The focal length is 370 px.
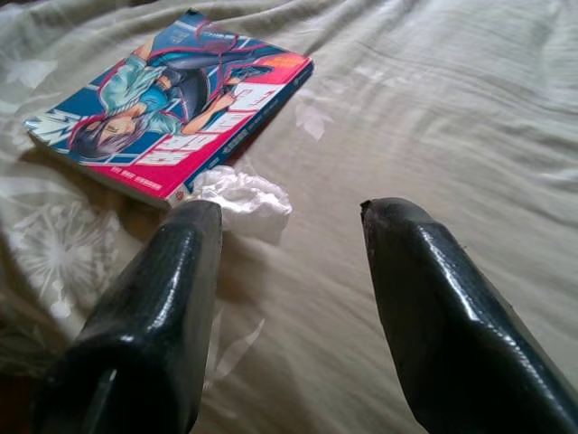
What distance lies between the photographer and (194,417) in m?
0.07

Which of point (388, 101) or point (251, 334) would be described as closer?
point (251, 334)

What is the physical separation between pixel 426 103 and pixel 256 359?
26.6 centimetres

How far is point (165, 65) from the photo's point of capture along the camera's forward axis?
0.33m

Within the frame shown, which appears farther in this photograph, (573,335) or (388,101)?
(388,101)

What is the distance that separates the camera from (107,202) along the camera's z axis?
0.848 ft

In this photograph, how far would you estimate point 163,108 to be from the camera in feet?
0.98

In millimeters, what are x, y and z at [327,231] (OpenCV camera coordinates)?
(27, 12, 251)

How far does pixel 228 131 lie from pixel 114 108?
10.1cm

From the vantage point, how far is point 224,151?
271mm

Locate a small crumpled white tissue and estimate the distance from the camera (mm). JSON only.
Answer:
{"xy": [237, 193], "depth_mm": 228}

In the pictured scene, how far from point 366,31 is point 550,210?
257mm

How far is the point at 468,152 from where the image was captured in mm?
301

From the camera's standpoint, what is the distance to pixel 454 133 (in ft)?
1.02

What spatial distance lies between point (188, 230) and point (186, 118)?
0.800 feet

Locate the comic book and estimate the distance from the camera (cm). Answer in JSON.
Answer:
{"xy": [176, 99], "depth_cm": 30.7}

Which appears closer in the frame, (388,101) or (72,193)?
(72,193)

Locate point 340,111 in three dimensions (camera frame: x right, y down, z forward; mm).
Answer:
(47, -91, 322)

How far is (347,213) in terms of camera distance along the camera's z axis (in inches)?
10.25
